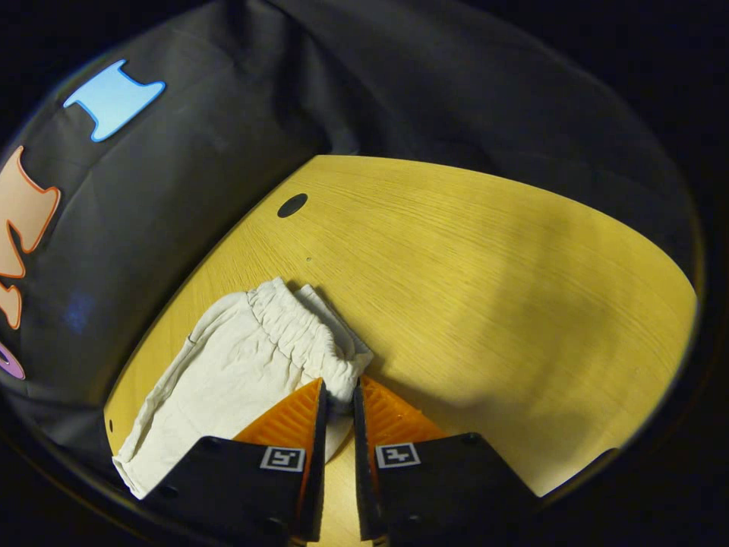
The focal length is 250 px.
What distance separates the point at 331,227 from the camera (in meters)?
0.298

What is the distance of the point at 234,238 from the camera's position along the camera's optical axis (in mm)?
414

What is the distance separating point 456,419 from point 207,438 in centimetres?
13.4

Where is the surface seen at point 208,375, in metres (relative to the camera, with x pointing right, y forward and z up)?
(-0.158, 0.191, -0.120)

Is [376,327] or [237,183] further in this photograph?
[237,183]

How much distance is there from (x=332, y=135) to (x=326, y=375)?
583mm

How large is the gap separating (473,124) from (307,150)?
36.7 centimetres

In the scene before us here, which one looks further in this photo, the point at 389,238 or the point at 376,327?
the point at 389,238

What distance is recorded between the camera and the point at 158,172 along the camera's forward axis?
0.285 meters

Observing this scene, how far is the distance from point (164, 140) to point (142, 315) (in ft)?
1.431

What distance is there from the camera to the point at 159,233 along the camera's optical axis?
0.344 metres

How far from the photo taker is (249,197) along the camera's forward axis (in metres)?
0.452

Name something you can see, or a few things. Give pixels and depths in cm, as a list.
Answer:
- waist (298, 334): 17.8 cm
- trousers (215, 380): 18.5 cm

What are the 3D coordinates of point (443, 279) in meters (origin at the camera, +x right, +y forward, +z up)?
(0.064, 0.189, -0.006)

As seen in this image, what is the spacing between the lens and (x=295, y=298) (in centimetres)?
20.1

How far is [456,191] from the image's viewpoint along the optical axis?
9.68 inches

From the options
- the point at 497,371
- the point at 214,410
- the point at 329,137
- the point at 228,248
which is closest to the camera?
the point at 497,371

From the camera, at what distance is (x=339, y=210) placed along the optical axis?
1.038 ft
